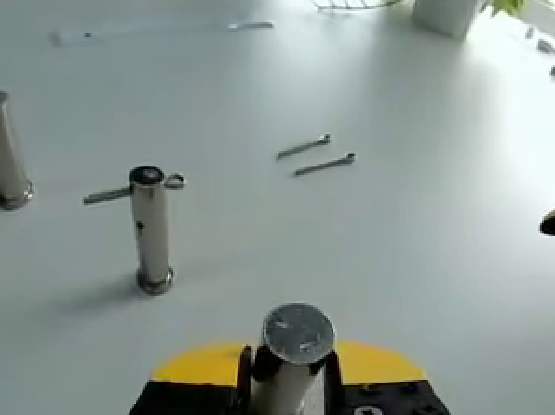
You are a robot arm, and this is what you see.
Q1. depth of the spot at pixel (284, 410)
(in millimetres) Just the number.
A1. 123

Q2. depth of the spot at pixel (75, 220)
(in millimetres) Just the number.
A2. 196

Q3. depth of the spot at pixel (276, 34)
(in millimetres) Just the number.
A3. 481

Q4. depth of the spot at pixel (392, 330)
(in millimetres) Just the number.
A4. 181

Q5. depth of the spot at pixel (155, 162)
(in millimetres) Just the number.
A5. 244

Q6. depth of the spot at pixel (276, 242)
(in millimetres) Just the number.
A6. 212

